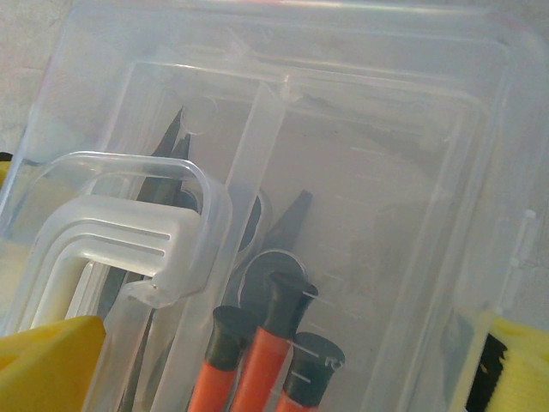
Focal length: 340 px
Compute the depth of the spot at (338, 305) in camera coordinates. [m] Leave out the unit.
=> 0.178
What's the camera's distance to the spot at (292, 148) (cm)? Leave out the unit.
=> 20.6
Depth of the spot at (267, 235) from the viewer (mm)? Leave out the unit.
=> 196
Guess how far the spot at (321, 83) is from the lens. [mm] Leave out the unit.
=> 207
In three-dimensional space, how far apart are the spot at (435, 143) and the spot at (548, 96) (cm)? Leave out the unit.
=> 5.2
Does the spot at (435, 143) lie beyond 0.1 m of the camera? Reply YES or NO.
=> YES.
